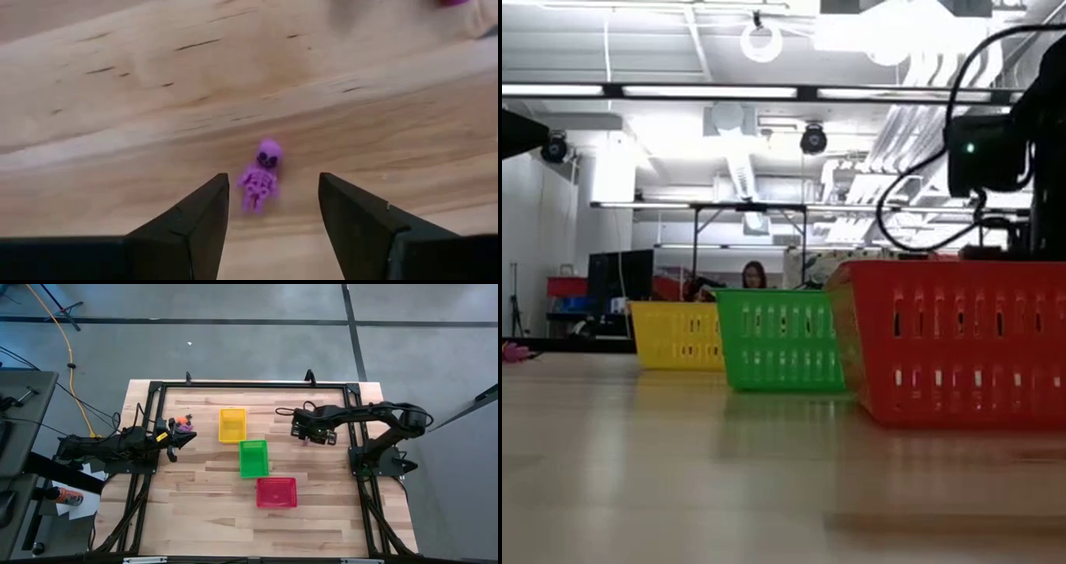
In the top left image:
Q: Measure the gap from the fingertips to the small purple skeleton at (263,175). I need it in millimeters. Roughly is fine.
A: I'd put it at 11 millimetres.
